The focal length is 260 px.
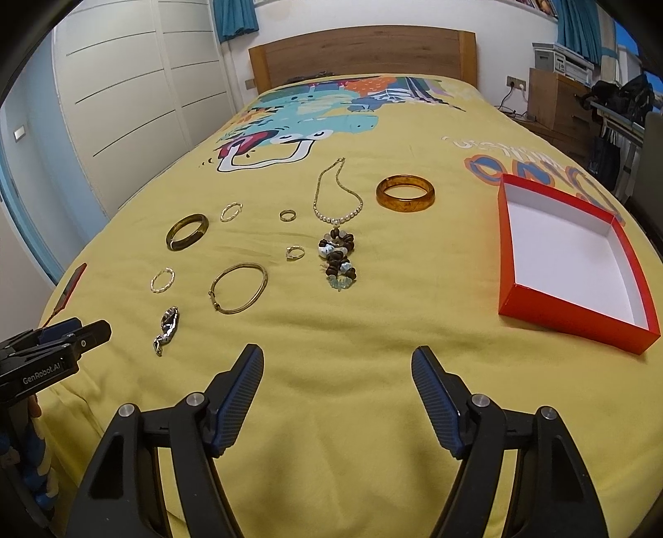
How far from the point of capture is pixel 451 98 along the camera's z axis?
0.882 m

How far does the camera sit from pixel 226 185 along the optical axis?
0.421 m

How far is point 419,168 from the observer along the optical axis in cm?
34.7

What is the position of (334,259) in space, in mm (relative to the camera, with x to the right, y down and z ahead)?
(-3, -22, 246)

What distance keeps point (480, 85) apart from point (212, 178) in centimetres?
185.1

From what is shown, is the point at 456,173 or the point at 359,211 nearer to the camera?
the point at 359,211

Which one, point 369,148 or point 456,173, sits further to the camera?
point 369,148

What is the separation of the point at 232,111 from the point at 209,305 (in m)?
2.044

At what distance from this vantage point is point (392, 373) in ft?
0.542

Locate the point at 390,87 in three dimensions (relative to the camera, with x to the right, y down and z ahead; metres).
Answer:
(0.271, -0.990, 1.003)

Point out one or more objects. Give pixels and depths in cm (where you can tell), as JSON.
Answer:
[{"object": "matt yellow cloth bedspread", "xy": [373, 352], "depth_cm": 17.9}, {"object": "red cardboard box", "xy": [568, 306]}, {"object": "wooden headboard", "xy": [365, 54]}, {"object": "glossy amber bangle", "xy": [405, 193]}]

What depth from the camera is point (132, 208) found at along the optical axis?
548 mm

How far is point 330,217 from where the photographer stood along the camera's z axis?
0.297 meters

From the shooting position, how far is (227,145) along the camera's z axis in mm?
663

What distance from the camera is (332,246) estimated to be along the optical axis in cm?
26.2

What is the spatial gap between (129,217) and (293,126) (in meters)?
0.546

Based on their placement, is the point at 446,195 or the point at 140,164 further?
the point at 140,164

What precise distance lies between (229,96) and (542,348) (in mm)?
2261
